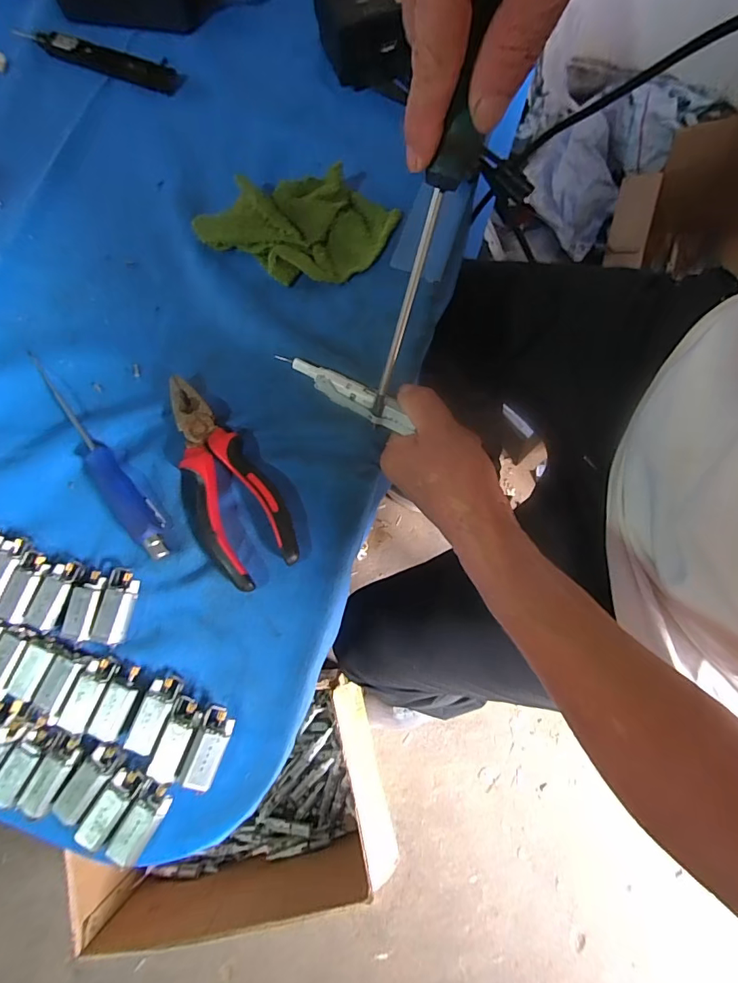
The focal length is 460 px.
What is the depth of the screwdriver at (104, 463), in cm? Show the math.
Edges: (32, 361), (165, 530)
Physical size across the line of sight ≈ 15.3 cm
Size in the image = √((165 - 32)² + (530 - 361)²) = 215 px
Distance from the camera = focal length × physical size / size in the image = 460 × 15.3 / 215 = 32.7 cm
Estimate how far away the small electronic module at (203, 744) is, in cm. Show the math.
Edges: (224, 708), (190, 790)
Physical size across the line of sight ≈ 5.5 cm
Size in the image = √((224 - 190)² + (790 - 708)²) = 89 px
Distance from the camera = focal length × physical size / size in the image = 460 × 5.5 / 89 = 28.4 cm
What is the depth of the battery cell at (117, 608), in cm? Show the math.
Edges: (127, 571), (102, 645)
Physical size across the line of sight ≈ 5.2 cm
Size in the image = √((127 - 102)² + (645 - 571)²) = 78 px
Distance from the camera = focal length × physical size / size in the image = 460 × 5.2 / 78 = 30.7 cm
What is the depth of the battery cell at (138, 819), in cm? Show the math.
Edges: (163, 786), (115, 865)
Physical size across the line of sight ≈ 5.5 cm
Size in the image = √((163 - 115)² + (865 - 786)²) = 92 px
Distance from the camera = focal length × physical size / size in the image = 460 × 5.5 / 92 = 27.5 cm
